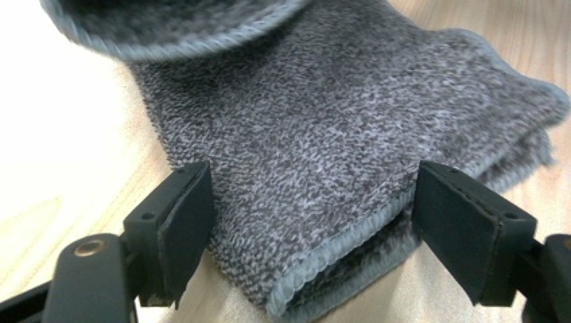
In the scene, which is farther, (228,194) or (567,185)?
(567,185)

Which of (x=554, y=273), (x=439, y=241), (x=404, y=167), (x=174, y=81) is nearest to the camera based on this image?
(x=554, y=273)

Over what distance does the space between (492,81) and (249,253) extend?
0.124 metres

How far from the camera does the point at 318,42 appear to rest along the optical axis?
0.464 feet

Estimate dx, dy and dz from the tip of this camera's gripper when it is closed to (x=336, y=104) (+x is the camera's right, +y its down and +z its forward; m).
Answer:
(0.010, -0.030, 0.006)

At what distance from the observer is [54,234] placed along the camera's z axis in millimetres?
100

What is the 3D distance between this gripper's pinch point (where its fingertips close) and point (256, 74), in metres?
0.052

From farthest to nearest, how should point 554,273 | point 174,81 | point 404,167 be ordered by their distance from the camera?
point 174,81 > point 404,167 > point 554,273

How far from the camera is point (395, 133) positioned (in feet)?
0.349

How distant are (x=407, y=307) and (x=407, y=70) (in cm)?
9.7

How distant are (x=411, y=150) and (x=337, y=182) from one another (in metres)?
0.030

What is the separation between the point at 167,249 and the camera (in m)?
0.062

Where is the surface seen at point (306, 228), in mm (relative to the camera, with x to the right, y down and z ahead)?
(7, 20, 86)

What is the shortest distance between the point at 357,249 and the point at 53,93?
0.483 feet

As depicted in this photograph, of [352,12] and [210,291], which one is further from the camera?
[352,12]

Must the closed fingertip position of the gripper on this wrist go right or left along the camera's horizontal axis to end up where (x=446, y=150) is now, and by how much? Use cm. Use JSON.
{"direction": "right", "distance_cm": 4.6}

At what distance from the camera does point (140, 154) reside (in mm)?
119

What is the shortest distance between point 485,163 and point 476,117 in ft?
0.064

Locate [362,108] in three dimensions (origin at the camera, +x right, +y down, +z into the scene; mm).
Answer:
(31, -21, 116)

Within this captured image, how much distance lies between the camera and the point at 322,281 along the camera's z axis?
85mm

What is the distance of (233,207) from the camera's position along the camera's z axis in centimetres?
9.3

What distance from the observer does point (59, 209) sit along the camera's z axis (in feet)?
0.345

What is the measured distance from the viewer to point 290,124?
11.2 centimetres

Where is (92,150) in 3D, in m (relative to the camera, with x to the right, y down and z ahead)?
(-0.079, -0.004, 0.119)

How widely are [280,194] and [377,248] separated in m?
0.035

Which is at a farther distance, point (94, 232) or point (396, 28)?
point (396, 28)

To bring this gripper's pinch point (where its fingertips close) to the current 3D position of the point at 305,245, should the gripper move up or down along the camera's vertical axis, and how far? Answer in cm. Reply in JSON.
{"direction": "down", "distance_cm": 1.7}
